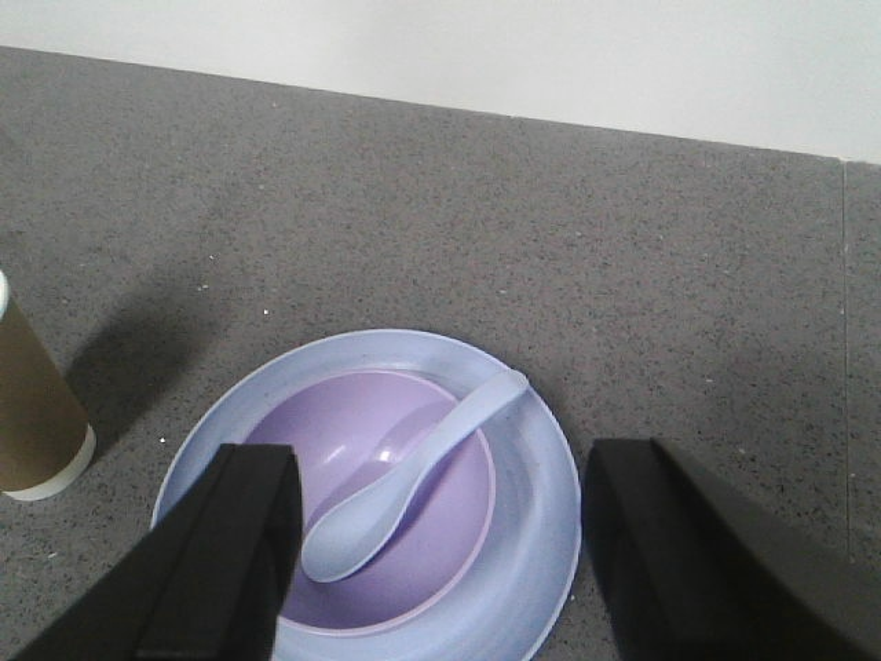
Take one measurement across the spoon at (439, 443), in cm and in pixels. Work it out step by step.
Physical size ≈ 15.0 cm
Opposite edges: (308, 575), (512, 371)
Size in pixels = √((512 − 308)² + (575 − 371)²) = 288 px
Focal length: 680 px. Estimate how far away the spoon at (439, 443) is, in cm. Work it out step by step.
Depth = focal length × physical size / size in pixels = 680 × 15.0 / 288 = 35.4 cm
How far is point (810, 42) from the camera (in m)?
0.504
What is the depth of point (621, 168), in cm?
56.9
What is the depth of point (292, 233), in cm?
54.9
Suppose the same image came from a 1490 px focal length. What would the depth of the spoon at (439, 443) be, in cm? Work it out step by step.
Depth = focal length × physical size / size in pixels = 1490 × 15.0 / 288 = 77.6 cm
